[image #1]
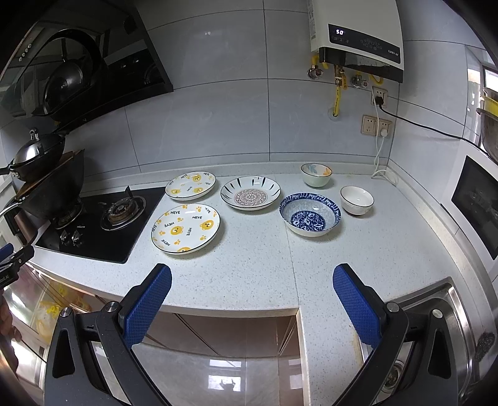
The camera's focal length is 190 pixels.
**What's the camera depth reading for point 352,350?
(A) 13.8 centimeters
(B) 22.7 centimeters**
B

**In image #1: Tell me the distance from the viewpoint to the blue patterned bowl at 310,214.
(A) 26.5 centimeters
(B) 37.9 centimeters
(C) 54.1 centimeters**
C

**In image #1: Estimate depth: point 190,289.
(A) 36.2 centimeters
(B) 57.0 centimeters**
A

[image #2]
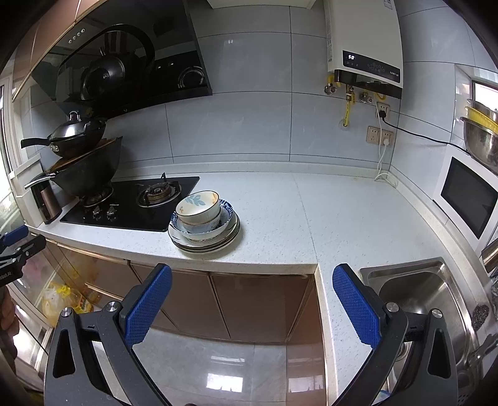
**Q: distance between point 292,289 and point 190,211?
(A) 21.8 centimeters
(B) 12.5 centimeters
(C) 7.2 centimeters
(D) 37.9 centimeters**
D

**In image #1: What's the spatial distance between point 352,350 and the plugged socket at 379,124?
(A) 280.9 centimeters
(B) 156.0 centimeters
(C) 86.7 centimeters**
C

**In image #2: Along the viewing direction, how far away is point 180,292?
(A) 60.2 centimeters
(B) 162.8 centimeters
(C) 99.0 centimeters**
A

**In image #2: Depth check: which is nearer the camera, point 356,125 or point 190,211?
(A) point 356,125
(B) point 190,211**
B

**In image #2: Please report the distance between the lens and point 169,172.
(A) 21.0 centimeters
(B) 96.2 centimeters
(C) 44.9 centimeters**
B

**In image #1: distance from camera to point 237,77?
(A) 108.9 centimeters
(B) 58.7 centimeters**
B

